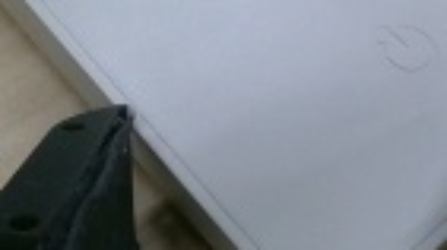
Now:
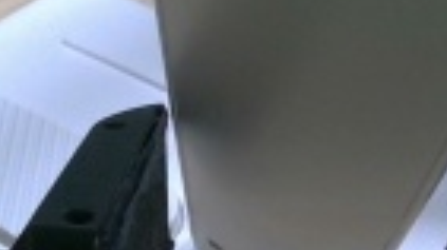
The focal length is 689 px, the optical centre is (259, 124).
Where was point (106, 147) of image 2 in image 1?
on the gripper
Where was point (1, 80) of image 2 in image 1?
out of view
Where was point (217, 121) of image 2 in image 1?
moved
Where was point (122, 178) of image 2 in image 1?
on the gripper
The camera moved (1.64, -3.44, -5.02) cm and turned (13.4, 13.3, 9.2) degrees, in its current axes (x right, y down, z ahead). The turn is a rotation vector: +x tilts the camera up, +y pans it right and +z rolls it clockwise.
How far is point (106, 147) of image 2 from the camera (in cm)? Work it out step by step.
Same point in image 1: it moves with the camera, so can't triangulate
Estimated depth ≈ 8.8 cm
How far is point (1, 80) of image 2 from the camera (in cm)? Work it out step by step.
Same point in image 1: out of view, so can't triangulate
Estimated depth ≈ 20.9 cm
